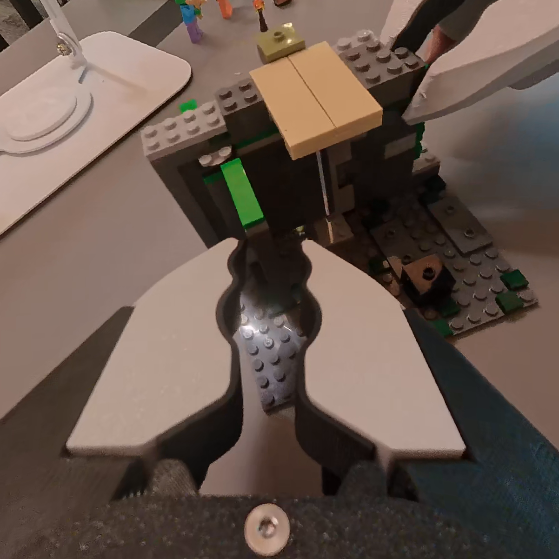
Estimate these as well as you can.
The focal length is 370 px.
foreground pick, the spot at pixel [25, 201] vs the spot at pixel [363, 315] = spot at pixel [363, 315]
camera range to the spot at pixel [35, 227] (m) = 0.254
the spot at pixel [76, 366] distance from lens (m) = 0.077
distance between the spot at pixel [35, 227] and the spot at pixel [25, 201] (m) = 0.025
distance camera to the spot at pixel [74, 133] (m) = 0.292
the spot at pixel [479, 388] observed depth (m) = 0.076
